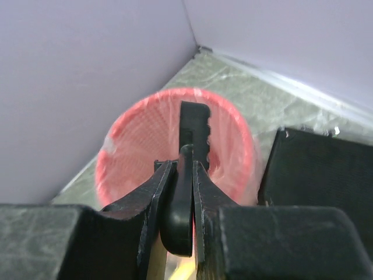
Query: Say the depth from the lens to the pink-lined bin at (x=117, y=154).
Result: Around 401 millimetres
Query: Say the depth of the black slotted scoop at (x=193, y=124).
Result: Around 196 millimetres
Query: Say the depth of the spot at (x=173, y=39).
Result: Around 704 millimetres
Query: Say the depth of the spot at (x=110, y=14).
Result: Around 527 millimetres
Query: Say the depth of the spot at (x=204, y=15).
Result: Around 643 millimetres
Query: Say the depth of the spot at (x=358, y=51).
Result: Around 418 millimetres
